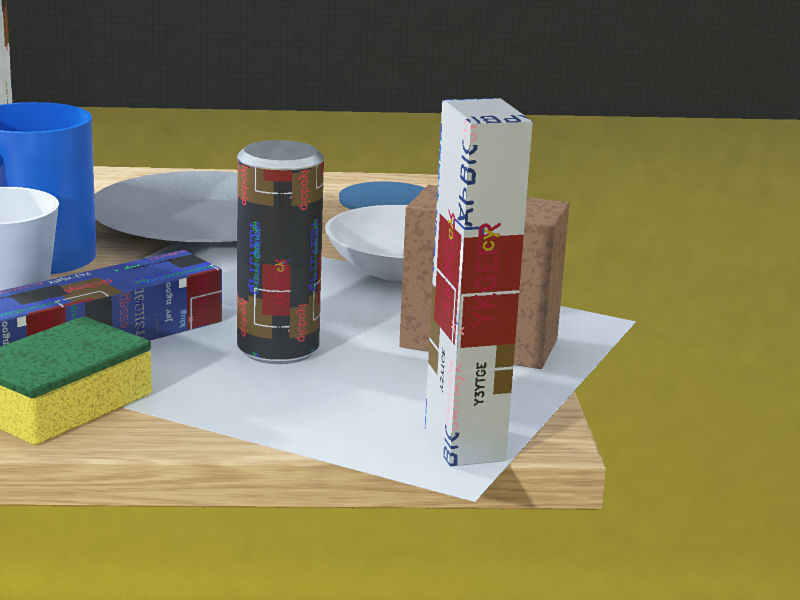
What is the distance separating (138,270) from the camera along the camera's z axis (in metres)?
0.966

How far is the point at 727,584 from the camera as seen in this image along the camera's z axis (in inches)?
75.63

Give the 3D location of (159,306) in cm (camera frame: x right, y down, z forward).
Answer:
(-15.6, 0.4, 95.2)

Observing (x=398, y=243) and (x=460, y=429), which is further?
(x=398, y=243)

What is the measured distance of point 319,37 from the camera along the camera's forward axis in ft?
13.305

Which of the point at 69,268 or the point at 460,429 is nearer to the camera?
the point at 460,429

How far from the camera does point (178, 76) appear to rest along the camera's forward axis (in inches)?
159.77

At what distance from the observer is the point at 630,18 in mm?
4119

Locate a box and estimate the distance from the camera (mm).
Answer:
(476, 278), 773 mm

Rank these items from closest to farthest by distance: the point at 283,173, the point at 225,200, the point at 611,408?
the point at 283,173 < the point at 225,200 < the point at 611,408

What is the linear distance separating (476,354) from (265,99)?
3.393 meters

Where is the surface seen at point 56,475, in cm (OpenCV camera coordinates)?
(-18.8, 9.6, 80.4)

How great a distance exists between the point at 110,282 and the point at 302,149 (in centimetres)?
15.5

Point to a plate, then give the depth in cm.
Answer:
[173,207], 120.1 cm

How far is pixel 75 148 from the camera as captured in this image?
3.420ft

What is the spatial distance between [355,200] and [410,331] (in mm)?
306

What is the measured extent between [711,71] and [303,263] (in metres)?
3.484

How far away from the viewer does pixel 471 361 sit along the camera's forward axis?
2.593 ft

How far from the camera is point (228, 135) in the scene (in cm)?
385.4
